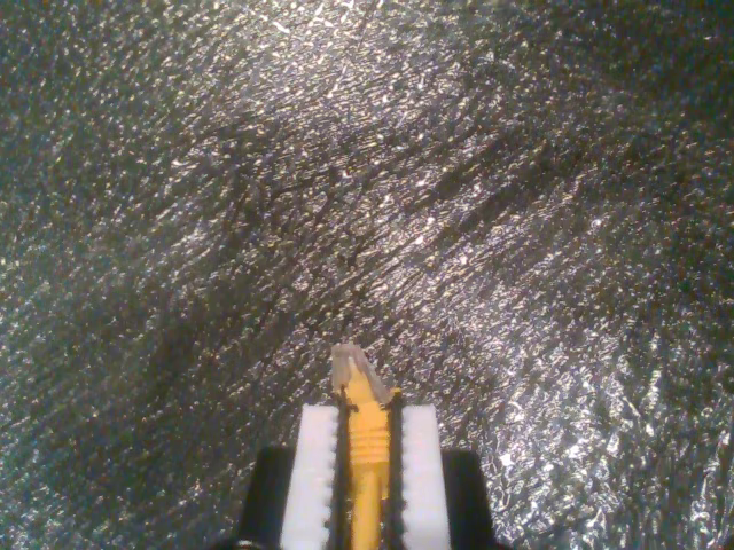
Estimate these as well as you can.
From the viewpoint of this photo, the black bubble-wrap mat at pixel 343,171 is 10in away.
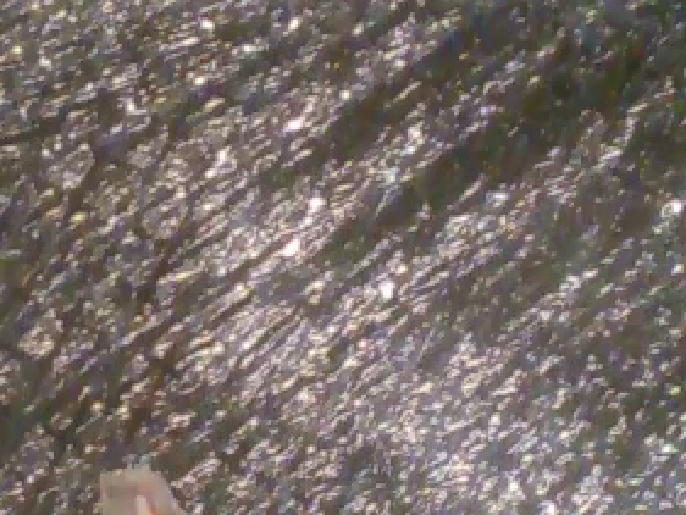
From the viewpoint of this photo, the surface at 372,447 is 10in away.
